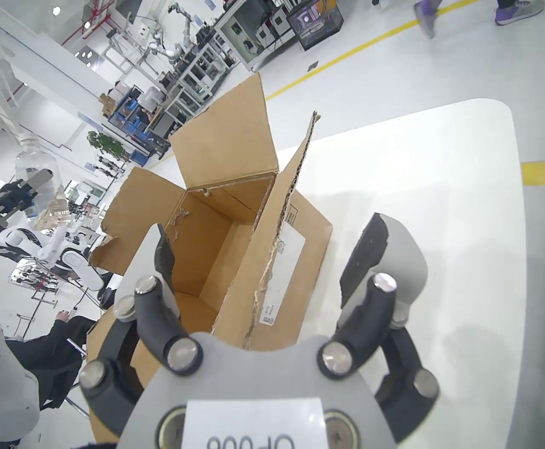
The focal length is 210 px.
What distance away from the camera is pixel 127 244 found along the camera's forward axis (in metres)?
0.42

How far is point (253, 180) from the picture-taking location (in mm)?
293

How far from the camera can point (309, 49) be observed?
233.9cm

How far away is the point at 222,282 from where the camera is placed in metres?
0.49

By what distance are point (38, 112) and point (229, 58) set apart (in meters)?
5.51

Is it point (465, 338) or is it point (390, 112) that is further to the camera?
point (390, 112)

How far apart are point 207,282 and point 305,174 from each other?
36.2cm

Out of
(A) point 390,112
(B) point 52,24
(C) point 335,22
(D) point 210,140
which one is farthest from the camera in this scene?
(B) point 52,24

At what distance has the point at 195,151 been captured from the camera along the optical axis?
0.39 m

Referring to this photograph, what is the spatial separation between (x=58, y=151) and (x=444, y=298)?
8.52 m

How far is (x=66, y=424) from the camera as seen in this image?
79.76 inches

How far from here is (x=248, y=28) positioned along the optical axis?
9.625 ft

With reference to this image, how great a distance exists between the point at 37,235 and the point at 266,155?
2240 millimetres

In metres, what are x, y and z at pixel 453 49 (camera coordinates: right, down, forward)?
(1.124, -0.994, 1.025)

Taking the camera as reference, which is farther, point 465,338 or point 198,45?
point 198,45

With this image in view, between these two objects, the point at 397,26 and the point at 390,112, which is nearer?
the point at 390,112

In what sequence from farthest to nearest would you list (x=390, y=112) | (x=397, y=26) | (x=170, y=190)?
(x=397, y=26), (x=390, y=112), (x=170, y=190)

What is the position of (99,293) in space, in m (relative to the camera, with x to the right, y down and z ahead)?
(-1.616, 0.741, 2.013)

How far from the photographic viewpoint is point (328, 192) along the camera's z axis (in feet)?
1.30

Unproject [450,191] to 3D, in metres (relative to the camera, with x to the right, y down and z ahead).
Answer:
(0.254, -0.038, 0.255)

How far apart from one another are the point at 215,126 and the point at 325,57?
7.718ft

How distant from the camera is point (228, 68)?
16.023 feet

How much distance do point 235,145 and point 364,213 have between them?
0.23 metres
